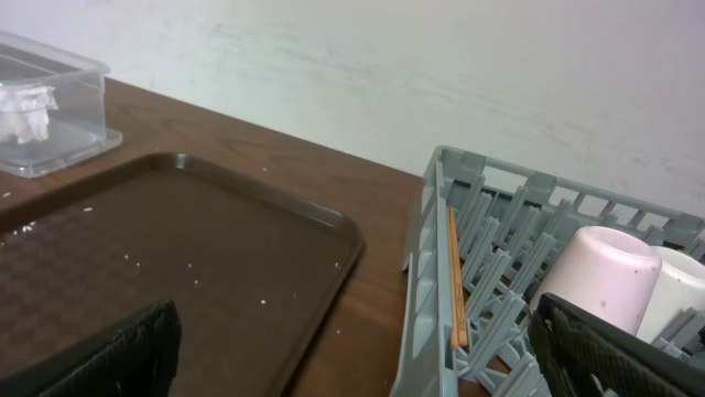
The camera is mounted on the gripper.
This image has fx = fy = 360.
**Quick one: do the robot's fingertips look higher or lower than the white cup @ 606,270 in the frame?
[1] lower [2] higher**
1

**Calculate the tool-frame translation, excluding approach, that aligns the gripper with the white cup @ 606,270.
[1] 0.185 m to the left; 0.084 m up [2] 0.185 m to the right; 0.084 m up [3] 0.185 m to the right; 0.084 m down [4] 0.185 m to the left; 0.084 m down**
3

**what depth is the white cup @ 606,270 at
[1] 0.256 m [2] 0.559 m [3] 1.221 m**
1

